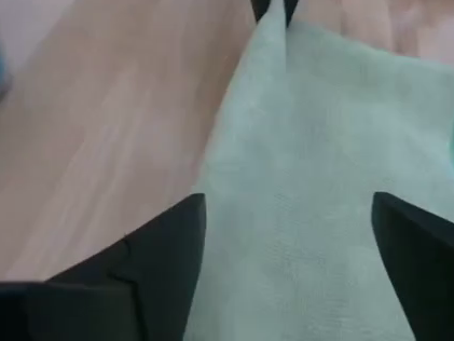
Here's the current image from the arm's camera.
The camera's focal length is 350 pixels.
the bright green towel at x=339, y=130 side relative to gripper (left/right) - right
